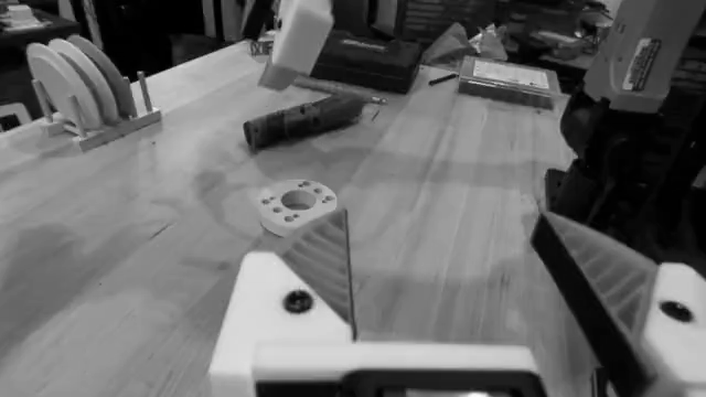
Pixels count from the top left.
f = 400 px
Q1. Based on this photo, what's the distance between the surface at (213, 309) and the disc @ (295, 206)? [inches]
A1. 6.1

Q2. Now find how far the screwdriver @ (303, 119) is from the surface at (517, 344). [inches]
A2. 15.7

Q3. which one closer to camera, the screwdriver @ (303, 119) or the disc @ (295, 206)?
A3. disc

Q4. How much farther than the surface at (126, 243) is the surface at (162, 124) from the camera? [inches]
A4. 8.1

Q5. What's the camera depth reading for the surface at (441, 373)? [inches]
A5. 3.0

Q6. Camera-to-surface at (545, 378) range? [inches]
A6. 12.3

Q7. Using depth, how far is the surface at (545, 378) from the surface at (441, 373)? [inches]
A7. 11.5

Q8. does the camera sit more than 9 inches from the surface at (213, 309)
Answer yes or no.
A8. yes

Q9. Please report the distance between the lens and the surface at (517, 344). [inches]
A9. 13.3

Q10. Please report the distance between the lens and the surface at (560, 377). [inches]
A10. 12.5

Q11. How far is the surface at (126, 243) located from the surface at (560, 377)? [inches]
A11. 15.9

